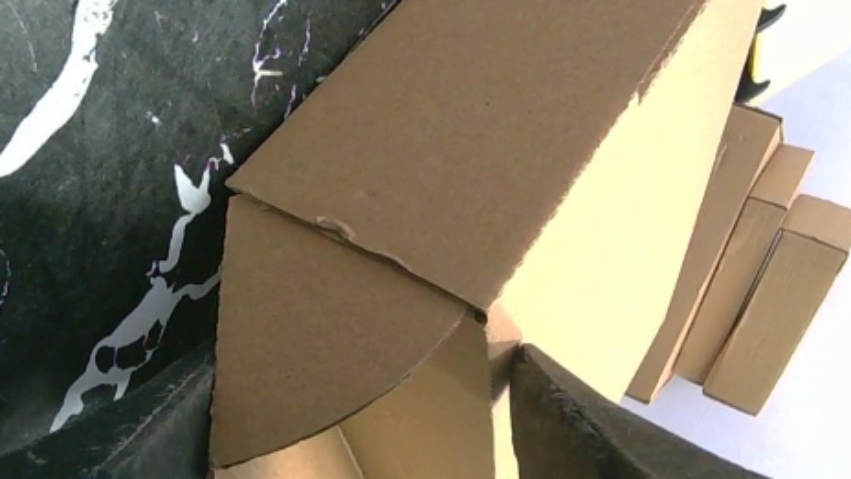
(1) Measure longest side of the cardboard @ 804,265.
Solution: 20cm
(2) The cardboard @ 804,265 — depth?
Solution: 58cm
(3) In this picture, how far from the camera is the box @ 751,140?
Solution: 58cm
